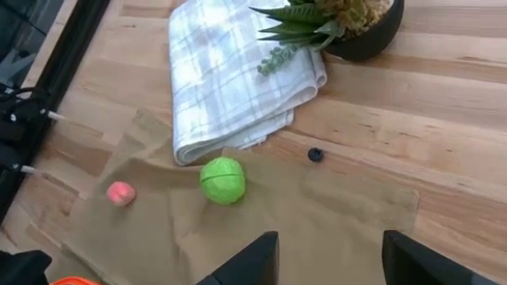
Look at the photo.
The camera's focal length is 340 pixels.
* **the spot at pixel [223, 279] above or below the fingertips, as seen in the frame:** below
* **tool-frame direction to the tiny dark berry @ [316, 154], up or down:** down
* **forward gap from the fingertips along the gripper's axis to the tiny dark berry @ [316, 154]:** 24.7 cm
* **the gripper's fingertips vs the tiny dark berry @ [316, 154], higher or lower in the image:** lower
